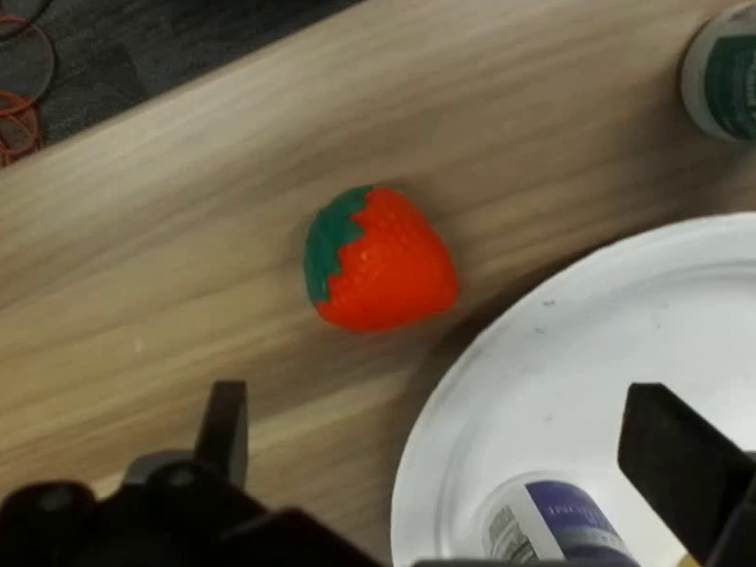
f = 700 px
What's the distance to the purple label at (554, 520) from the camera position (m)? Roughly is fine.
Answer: 0.24
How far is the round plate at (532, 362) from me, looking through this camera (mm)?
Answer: 245
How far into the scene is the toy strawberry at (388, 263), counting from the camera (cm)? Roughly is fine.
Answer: 20
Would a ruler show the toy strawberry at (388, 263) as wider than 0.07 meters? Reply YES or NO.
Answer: NO.
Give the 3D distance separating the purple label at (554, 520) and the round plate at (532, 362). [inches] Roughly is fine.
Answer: 2
